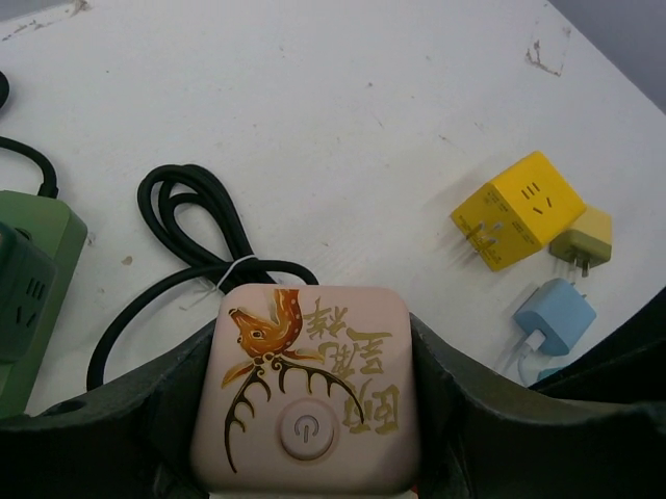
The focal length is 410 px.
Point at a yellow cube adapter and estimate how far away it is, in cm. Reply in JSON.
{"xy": [516, 213], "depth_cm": 27.5}
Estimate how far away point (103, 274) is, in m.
0.253
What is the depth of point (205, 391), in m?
0.082
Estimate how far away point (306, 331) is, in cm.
10.7
